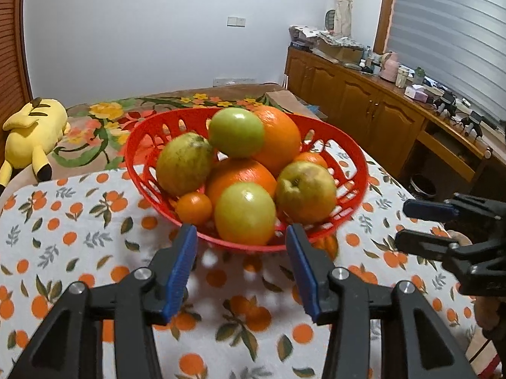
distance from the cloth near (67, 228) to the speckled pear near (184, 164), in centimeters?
18.3 cm
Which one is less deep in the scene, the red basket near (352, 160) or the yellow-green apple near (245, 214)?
the yellow-green apple
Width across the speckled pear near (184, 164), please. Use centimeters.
6.4 cm
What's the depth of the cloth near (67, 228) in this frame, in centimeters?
22.3 cm
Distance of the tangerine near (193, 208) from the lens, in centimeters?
20.6 cm
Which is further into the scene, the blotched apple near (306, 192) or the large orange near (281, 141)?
the large orange
